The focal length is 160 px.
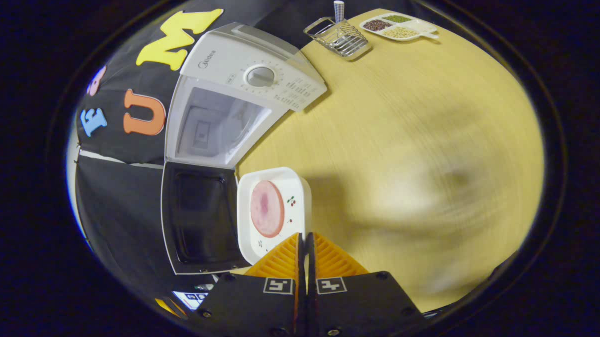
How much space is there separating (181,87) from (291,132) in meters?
0.25

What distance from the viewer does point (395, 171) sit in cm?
18.4

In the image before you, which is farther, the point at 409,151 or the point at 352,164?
the point at 352,164

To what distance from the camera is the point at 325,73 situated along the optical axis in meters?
0.29

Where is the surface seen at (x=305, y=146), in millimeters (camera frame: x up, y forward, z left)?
(49, 310, -10)

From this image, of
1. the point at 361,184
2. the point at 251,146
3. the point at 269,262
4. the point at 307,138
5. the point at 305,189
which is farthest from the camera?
the point at 251,146

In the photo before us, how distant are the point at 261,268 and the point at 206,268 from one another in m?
0.34

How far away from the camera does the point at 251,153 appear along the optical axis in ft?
1.52

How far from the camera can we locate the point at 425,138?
0.16m

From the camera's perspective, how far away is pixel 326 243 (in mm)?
118

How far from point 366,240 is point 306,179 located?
16.2cm

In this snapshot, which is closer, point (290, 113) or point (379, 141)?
point (379, 141)

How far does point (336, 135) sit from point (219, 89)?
22.6 cm

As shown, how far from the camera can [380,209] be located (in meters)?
0.19

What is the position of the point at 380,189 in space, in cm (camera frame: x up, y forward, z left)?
(-3.3, 19.7, -10.9)

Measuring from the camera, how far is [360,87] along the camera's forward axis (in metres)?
0.23

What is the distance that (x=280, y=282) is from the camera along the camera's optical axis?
6.1 cm

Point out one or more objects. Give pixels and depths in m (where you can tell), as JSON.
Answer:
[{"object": "microwave", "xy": [239, 92]}, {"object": "plate", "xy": [274, 213], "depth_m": 0.188}]
